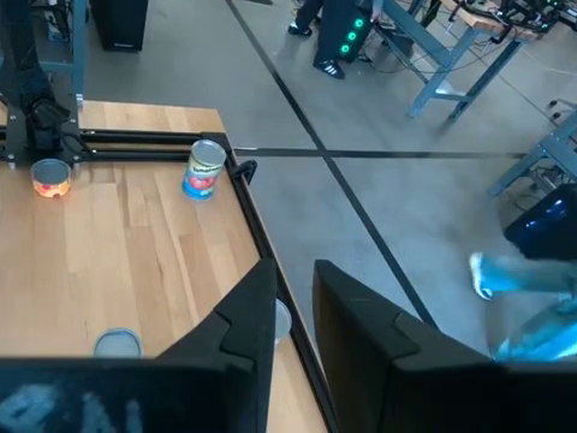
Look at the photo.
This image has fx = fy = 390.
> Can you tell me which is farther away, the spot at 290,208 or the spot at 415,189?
spot at 415,189
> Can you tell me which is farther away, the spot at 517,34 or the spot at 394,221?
spot at 517,34
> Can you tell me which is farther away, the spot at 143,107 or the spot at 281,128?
spot at 281,128
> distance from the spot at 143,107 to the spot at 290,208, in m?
1.31
